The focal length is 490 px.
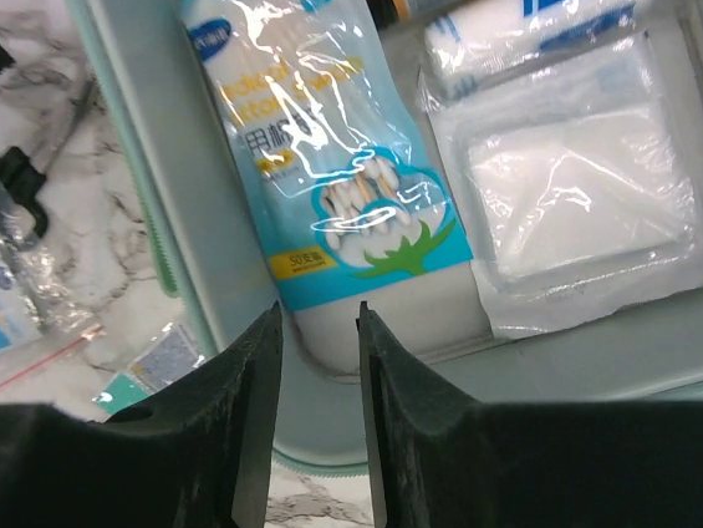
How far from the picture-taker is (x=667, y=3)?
20.2 cm

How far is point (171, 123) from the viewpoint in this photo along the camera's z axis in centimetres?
18.1

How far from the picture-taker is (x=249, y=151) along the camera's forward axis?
0.686ft

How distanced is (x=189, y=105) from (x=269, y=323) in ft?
0.370

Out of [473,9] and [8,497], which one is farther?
[473,9]

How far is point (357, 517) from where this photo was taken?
0.879 ft

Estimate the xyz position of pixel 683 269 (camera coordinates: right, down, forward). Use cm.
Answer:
(14.1, 0.2, 20.9)

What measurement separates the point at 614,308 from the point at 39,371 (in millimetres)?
310

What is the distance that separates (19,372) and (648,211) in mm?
343

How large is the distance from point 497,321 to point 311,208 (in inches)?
3.96

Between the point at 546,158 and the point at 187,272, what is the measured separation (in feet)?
0.495

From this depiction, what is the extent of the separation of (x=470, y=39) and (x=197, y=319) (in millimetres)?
148

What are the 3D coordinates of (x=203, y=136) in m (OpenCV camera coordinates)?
(-0.062, -0.054, 0.203)

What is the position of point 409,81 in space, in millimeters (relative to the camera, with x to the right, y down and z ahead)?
(27, -83, 222)

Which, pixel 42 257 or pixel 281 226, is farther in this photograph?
pixel 42 257

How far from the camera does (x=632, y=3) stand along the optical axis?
18.7cm

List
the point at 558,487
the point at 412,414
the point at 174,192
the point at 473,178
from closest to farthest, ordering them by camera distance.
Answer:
the point at 558,487 → the point at 412,414 → the point at 174,192 → the point at 473,178

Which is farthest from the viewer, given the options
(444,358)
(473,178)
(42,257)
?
(42,257)

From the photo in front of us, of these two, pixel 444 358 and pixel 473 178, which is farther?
pixel 444 358

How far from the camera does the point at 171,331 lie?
0.871 ft

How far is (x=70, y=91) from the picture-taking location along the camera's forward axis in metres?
0.253

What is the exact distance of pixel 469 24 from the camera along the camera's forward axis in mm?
188

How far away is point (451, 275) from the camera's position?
0.742 feet
